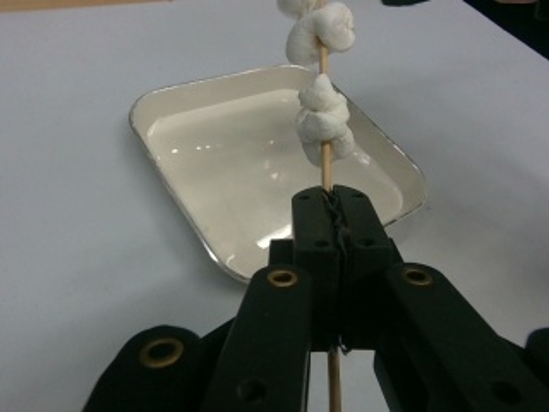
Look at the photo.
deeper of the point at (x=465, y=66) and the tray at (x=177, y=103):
the point at (x=465, y=66)
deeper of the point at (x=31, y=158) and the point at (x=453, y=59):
the point at (x=453, y=59)
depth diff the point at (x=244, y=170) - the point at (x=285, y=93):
-57 mm
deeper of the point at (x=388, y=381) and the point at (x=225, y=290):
the point at (x=225, y=290)
